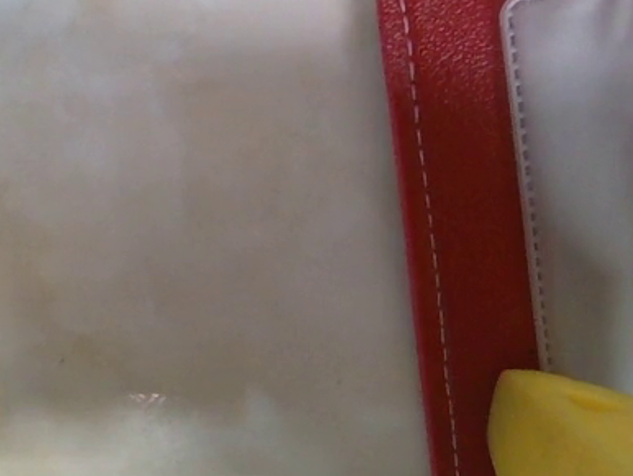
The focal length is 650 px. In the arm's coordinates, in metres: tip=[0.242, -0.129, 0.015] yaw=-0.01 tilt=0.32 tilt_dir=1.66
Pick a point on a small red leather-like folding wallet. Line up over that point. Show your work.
Small red leather-like folding wallet: pixel (581, 74)
Where the gripper would land: (243, 380)
Offset right in the image ≈ 0.046 m
Offset up in the image ≈ 0.047 m
Image right, in the arm's axes = (cos(yaw), sin(yaw)) = (cos(-0.01), sin(-0.01)) = (1.000, -0.010)
Image up, in the arm's axes = (-sin(yaw), cos(yaw)) = (0.010, 1.000)
Move = offset right × image right + offset up × image up = 0.046 × (1.000, -0.010) + 0.047 × (0.010, 1.000) = (0.046, 0.047) m
Goal = tip + move = (0.242, -0.129) + (0.046, 0.047) = (0.288, -0.082) m
Distance to move = √(0.046² + 0.047²) = 0.066 m
Lined up before the move (within 0.02 m)? 0.066 ≥ 0.02, so no
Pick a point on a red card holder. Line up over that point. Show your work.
Red card holder: pixel (441, 0)
Where the gripper would land: (243, 380)
Offset right in the image ≈ 0.026 m
Offset up in the image ≈ 0.056 m
Image right, in the arm's axes = (cos(yaw), sin(yaw)) = (cos(-0.01), sin(-0.01)) = (1.000, -0.010)
Image up, in the arm's axes = (-sin(yaw), cos(yaw)) = (0.010, 1.000)
Move = offset right × image right + offset up × image up = 0.026 × (1.000, -0.010) + 0.056 × (0.010, 1.000) = (0.027, 0.056) m
Goal = tip + move = (0.242, -0.129) + (0.027, 0.056) = (0.269, -0.073) m
Distance to move = √(0.027² + 0.056²) = 0.062 m
Lined up before the move (within 0.02 m)? 0.062 ≥ 0.02, so no
